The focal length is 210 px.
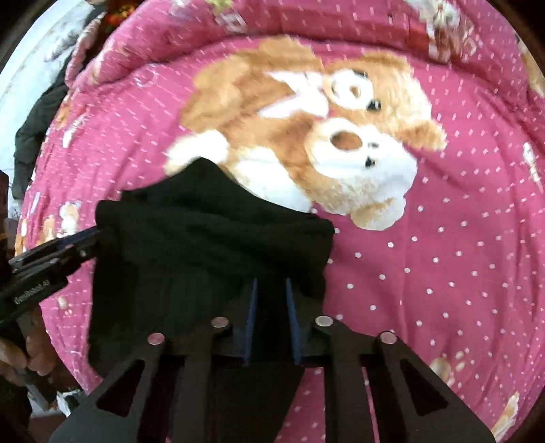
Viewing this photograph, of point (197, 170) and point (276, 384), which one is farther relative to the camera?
point (197, 170)

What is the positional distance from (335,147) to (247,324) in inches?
4.69

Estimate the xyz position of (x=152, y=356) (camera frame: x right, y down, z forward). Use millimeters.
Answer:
(-41, 44, 54)

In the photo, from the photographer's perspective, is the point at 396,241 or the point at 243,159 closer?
the point at 396,241

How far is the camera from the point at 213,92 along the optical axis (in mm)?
169

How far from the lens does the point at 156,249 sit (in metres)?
0.137

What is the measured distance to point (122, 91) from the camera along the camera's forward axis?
0.237m

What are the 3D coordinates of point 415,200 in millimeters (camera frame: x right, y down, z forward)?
(92, -18, 109)

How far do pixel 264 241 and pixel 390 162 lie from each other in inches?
3.83

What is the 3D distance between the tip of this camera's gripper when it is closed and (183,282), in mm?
61

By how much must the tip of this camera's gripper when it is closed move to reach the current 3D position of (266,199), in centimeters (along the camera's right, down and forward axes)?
(-0.3, -5.5, 0.6)

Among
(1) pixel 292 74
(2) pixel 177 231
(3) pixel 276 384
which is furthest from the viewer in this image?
(1) pixel 292 74

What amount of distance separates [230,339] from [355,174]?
0.376 feet

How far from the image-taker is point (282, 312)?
11.2 cm

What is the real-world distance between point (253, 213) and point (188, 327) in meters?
0.089

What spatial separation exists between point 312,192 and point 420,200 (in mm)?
72

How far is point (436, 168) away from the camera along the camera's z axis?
0.351ft

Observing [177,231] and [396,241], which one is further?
[177,231]

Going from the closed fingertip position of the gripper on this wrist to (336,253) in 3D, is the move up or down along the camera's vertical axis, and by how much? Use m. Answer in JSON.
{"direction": "up", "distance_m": 0.022}

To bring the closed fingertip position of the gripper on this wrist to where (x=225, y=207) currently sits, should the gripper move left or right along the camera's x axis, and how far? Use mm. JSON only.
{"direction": "left", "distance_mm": 30}

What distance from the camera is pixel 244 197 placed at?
0.435 ft

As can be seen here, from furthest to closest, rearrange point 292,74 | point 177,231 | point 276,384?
point 292,74 > point 177,231 > point 276,384

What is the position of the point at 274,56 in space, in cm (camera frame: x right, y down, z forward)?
(0.4, -17.5, 16.2)

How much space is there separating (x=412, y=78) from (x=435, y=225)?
0.142 metres

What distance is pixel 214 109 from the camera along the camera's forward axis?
0.541 ft

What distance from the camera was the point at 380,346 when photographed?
0.061 metres

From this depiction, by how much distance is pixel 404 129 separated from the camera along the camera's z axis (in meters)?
0.119
